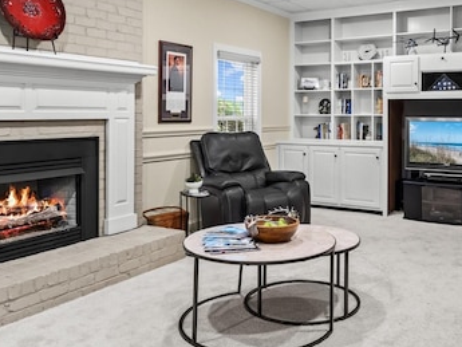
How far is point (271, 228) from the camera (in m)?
2.908
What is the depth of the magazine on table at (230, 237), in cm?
291.7
